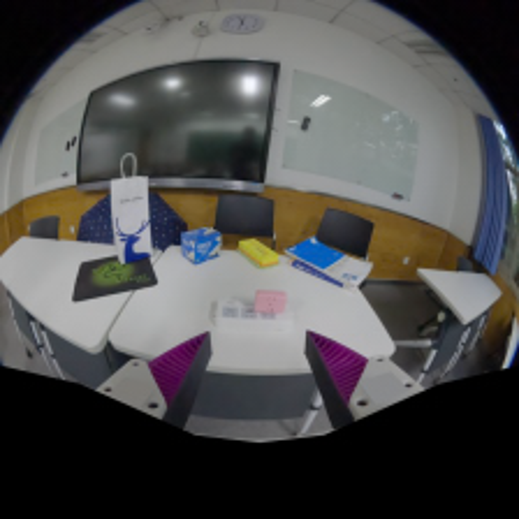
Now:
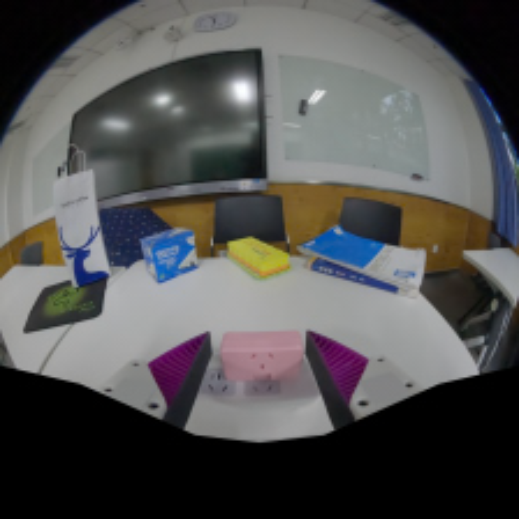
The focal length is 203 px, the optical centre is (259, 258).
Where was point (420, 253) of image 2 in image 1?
[368, 265]
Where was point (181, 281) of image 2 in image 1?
[209, 265]
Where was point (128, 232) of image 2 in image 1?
hidden
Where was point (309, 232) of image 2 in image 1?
[292, 231]
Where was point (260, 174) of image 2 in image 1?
[259, 179]
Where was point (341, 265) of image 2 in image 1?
[311, 265]
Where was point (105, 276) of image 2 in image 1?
[147, 256]
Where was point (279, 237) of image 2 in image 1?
[267, 234]
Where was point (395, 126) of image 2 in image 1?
[386, 149]
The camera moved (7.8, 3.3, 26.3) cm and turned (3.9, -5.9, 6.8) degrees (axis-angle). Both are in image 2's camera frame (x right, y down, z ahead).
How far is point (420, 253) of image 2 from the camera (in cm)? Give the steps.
Match in image 1: (368, 265)
Lens distortion: too large to triangulate
Depth by eye ≈ 41.9 cm
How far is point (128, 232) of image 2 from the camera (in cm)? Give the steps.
Match in image 1: hidden, so can't triangulate
Depth by eye ≈ 99.2 cm
